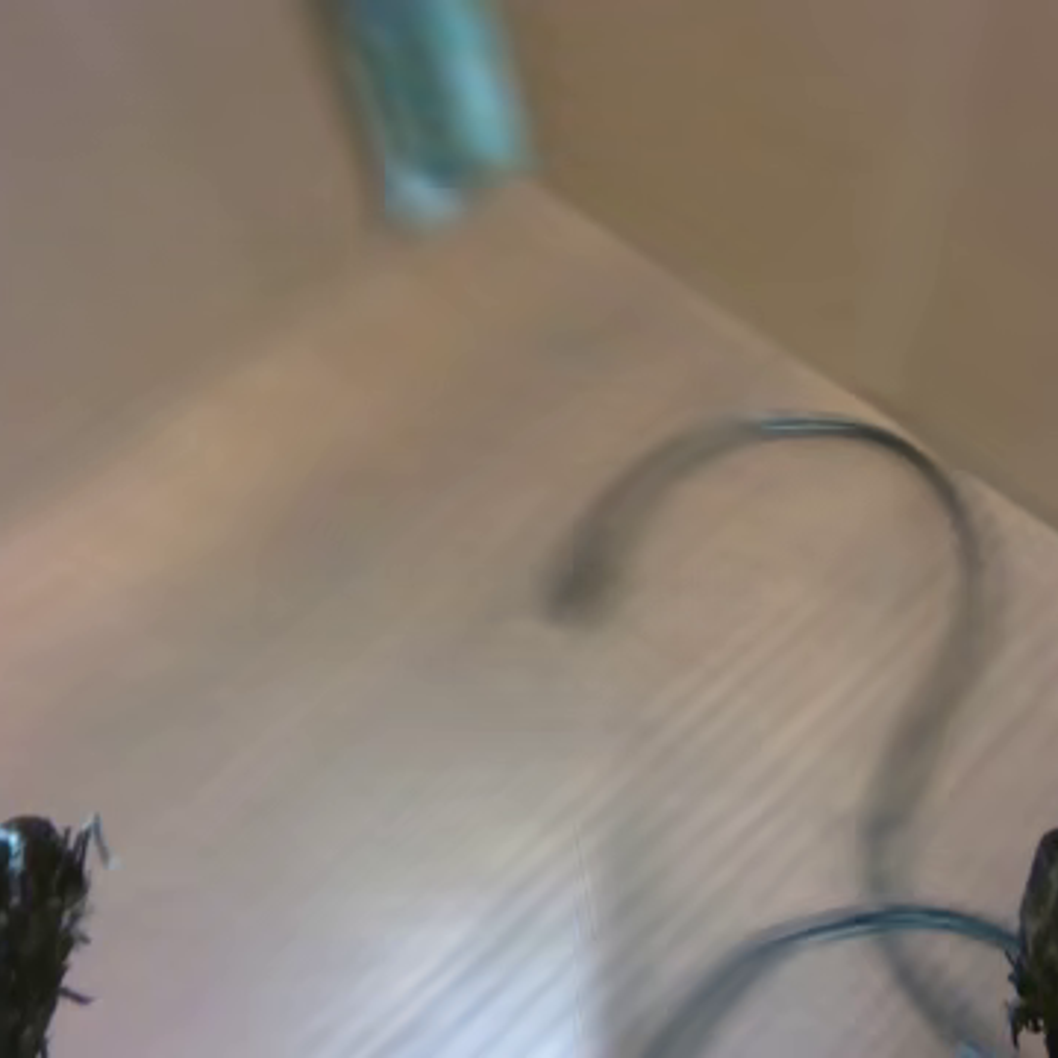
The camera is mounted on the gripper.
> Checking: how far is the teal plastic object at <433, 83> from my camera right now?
It's 416 mm away.
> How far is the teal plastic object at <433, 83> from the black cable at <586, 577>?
Just about 237 mm.
